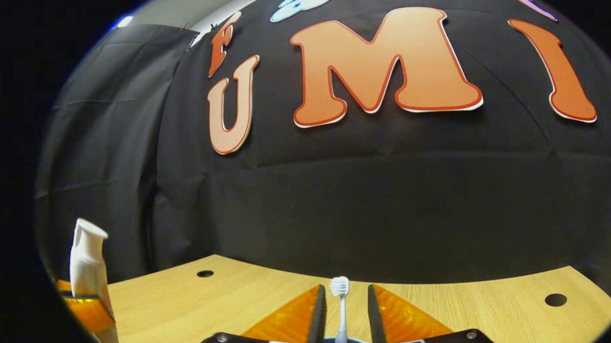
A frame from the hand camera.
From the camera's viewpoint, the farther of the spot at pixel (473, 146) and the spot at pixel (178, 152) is the spot at pixel (178, 152).
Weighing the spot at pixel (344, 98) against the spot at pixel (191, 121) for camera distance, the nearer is the spot at pixel (344, 98).
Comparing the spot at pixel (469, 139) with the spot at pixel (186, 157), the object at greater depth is the spot at pixel (186, 157).
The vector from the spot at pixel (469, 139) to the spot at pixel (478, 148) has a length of 2.4 cm.
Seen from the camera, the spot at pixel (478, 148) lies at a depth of 29.3 cm.
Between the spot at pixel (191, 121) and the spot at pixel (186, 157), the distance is 14.7 cm.
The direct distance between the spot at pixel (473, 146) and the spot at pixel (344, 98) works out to 26.5 cm.
